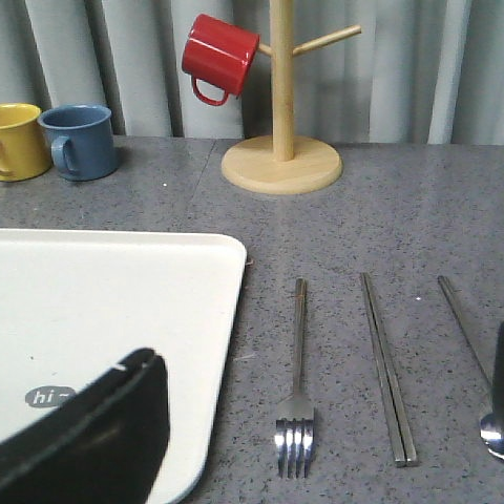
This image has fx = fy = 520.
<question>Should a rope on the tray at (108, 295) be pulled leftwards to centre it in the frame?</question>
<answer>no</answer>
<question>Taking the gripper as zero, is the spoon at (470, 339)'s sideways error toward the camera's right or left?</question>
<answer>right</answer>
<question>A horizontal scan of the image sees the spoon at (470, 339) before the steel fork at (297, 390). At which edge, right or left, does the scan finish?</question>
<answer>left</answer>
